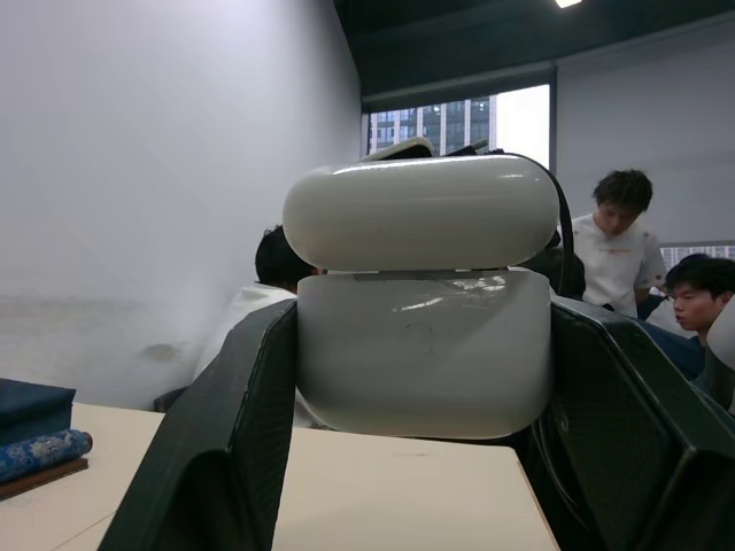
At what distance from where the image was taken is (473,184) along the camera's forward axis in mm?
82

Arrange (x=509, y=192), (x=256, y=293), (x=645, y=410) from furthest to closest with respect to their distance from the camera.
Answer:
(x=256, y=293)
(x=509, y=192)
(x=645, y=410)

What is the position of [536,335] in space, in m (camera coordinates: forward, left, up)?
(0.085, -0.032, -0.010)

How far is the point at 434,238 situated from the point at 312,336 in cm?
3.2

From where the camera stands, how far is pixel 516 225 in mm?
82

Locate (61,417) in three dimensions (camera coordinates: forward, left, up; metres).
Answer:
(0.645, 0.440, -0.196)

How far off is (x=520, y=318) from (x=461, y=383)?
0.66 inches

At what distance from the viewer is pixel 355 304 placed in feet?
0.300

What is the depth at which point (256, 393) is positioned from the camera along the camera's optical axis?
6.7 cm

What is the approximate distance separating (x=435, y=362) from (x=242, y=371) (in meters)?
0.035

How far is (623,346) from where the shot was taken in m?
0.068

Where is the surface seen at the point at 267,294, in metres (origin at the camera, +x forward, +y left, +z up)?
(1.082, 0.240, -0.032)

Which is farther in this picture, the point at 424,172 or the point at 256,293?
the point at 256,293

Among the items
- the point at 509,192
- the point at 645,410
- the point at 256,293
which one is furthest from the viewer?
the point at 256,293

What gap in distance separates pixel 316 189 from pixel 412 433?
0.166 feet

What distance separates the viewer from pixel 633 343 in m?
0.069

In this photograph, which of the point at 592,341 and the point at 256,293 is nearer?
the point at 592,341

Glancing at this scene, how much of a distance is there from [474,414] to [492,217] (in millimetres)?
36

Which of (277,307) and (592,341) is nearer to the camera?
(592,341)

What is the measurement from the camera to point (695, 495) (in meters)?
0.058

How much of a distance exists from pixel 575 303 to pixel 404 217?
0.130 ft

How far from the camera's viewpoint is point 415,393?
0.085 m

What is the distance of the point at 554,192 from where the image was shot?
0.275ft
